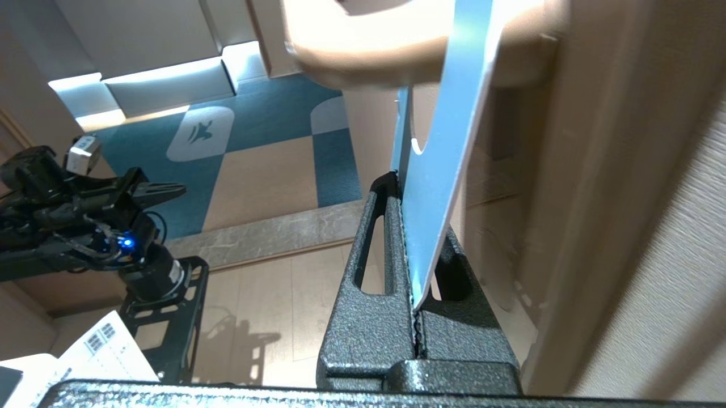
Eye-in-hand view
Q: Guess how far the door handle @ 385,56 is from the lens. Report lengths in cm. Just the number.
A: 9
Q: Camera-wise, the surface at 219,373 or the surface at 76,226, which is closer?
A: surface at 76,226
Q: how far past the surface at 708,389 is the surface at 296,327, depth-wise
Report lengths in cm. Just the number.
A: 112
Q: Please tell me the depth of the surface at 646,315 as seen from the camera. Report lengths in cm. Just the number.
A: 10
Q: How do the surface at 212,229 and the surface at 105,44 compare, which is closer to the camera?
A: surface at 212,229
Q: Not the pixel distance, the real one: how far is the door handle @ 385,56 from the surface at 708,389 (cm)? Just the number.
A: 12
